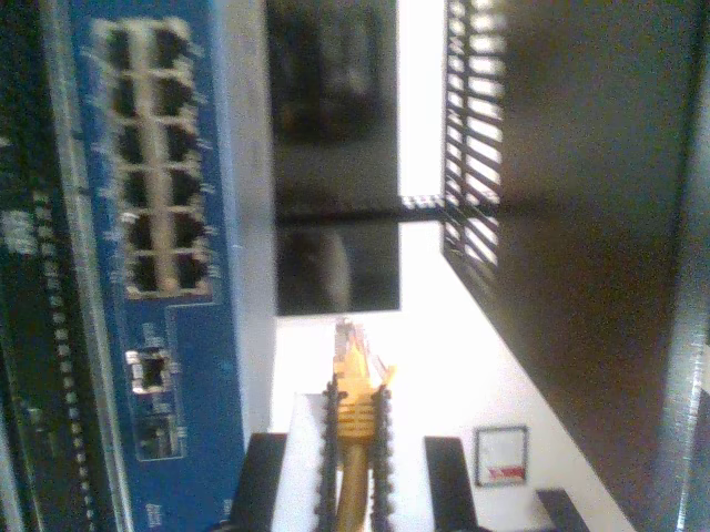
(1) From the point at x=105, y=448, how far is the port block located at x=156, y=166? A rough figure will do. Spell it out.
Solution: ten centimetres
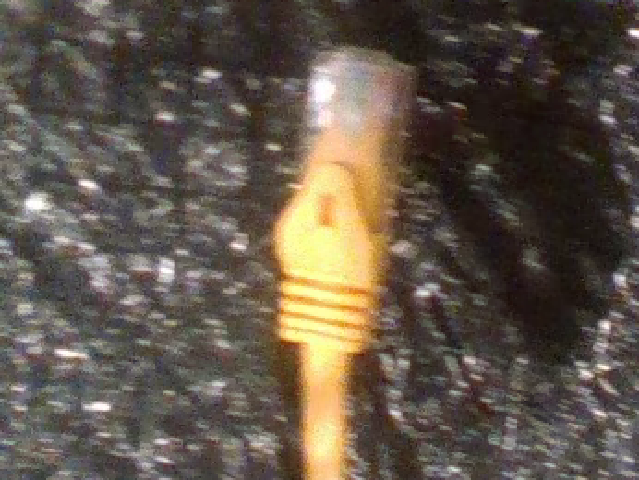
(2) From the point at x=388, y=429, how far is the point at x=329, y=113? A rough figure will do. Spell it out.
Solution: five centimetres
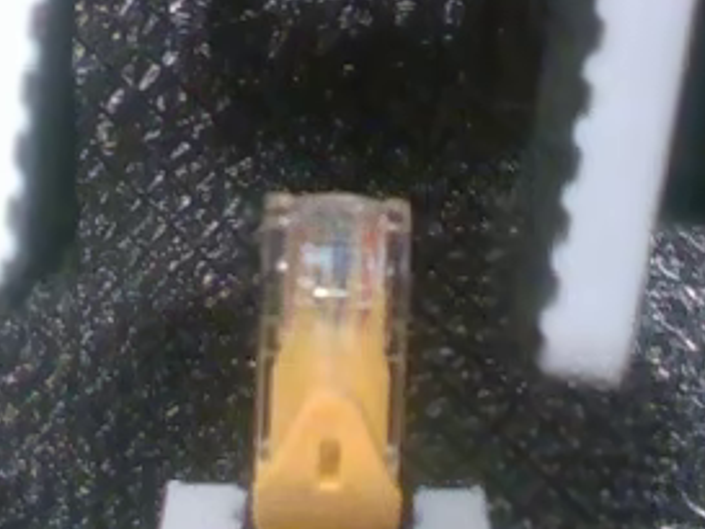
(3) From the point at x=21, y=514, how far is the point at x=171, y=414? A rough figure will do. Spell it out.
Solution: four centimetres
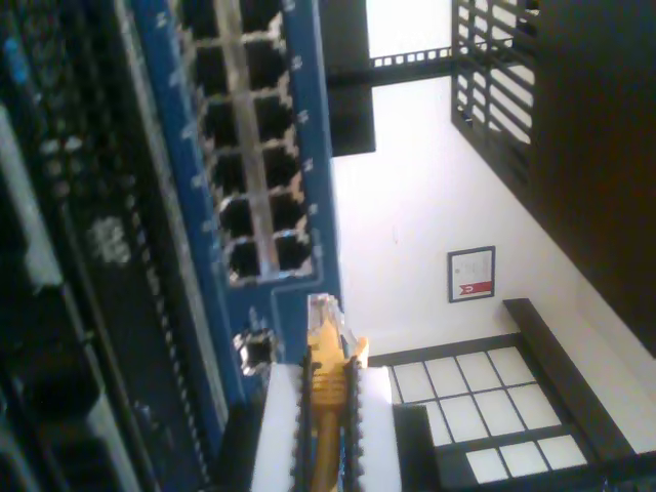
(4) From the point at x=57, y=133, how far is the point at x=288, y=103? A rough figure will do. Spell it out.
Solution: six centimetres
